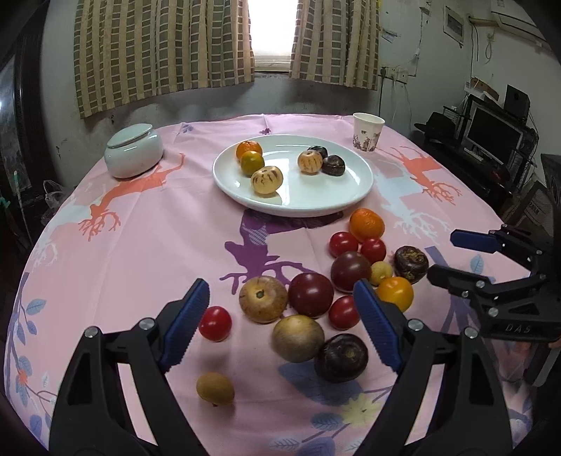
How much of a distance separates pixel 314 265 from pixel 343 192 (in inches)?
5.68

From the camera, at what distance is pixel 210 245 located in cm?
23.9

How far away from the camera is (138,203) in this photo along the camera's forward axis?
0.289 meters

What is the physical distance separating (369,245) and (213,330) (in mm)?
174

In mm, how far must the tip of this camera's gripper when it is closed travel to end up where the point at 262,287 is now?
46

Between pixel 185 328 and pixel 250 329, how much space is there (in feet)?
0.334

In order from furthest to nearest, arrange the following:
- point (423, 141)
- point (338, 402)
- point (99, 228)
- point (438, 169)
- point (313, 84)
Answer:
point (423, 141) → point (313, 84) → point (438, 169) → point (99, 228) → point (338, 402)

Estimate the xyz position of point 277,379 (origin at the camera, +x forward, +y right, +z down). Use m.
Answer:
(0.138, -0.002, 0.124)

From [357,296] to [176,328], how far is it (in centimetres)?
9.3

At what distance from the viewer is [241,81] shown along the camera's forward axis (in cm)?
79.7

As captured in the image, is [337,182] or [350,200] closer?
[350,200]

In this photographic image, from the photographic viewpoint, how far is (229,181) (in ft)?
1.041

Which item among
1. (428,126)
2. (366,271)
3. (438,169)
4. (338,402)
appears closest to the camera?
(338,402)

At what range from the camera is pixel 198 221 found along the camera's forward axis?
0.876ft

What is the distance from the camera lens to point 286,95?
947 millimetres

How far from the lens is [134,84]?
2.228ft

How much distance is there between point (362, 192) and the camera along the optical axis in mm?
277

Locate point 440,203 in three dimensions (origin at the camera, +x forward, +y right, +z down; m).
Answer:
(0.305, 0.286, -0.033)

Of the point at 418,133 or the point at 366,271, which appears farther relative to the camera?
the point at 418,133

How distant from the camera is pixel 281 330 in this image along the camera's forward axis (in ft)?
0.488

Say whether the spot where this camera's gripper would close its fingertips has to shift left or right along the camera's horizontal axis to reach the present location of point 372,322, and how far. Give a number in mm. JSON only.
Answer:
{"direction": "right", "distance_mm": 44}

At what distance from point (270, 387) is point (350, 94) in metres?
1.237

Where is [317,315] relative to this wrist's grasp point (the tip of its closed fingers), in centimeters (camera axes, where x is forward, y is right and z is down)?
(3.8, 3.2, 4.4)

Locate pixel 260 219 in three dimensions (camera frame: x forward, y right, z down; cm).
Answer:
(27.3, -2.5, -0.3)

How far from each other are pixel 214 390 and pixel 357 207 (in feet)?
0.928

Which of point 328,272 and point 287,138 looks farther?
point 287,138

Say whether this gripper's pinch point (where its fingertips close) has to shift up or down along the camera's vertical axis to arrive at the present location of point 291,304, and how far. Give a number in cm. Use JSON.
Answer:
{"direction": "down", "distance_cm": 3.4}
